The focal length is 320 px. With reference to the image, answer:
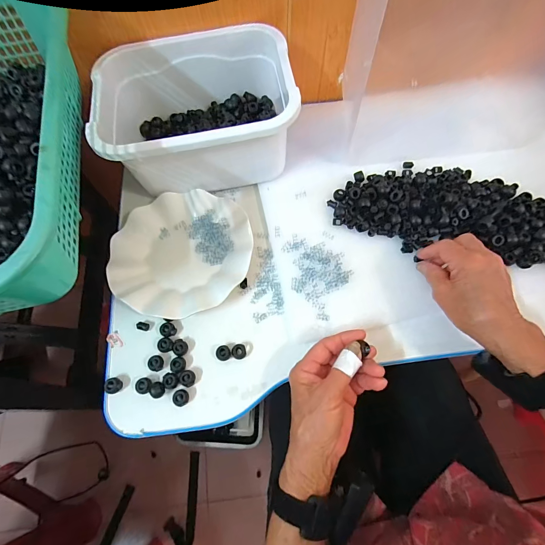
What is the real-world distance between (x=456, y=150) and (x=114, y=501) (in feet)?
3.862

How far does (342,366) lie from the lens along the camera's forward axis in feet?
1.044

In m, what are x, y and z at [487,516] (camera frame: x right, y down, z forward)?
(0.254, 0.289, 0.373)

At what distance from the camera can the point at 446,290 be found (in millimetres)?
339

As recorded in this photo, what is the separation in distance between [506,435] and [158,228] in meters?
1.040

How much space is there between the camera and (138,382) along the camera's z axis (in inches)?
14.18

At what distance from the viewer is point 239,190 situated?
48.1 centimetres

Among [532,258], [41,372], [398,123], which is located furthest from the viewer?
[398,123]

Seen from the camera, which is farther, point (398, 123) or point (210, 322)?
point (398, 123)

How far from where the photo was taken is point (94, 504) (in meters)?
0.856

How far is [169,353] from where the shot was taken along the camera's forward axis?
1.261 ft

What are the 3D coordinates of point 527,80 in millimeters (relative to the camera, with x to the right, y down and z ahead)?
(378, -285, 468)

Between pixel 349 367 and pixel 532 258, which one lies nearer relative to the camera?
pixel 349 367

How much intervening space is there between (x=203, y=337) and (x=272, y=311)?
0.299 ft

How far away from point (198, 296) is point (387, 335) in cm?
23.8

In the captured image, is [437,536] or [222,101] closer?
[437,536]

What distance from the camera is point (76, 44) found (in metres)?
0.427

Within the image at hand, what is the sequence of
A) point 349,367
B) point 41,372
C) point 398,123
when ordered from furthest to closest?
1. point 398,123
2. point 41,372
3. point 349,367

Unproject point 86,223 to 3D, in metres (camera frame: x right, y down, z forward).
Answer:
(-0.350, -0.092, 0.595)

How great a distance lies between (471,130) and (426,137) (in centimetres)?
6.6

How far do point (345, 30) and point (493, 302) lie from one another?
16.65 inches

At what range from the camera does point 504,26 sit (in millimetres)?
451

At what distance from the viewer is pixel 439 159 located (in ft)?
1.782
